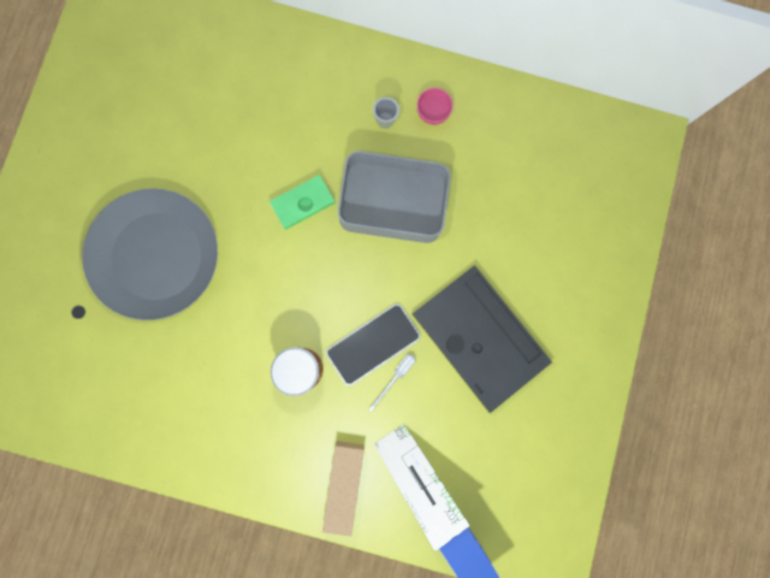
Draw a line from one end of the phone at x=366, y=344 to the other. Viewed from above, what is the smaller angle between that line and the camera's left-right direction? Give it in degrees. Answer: 34 deg
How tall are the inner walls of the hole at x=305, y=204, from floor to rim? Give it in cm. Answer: 1.6 centimetres
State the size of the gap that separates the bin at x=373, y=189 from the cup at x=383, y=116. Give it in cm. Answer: 6.2 centimetres
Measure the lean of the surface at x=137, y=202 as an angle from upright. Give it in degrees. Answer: 54 deg
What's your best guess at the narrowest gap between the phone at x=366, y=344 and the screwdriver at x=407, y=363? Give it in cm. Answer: 1.0 centimetres
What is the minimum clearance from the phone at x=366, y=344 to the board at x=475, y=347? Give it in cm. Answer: 0.7 centimetres
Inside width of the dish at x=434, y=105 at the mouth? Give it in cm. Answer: 6.1 centimetres
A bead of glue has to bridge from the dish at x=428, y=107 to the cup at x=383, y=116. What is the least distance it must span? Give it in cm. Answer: 4.0 centimetres
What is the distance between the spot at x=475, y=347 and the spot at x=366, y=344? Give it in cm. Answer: 19.2 centimetres
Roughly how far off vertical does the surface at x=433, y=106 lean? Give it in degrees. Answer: 90 deg
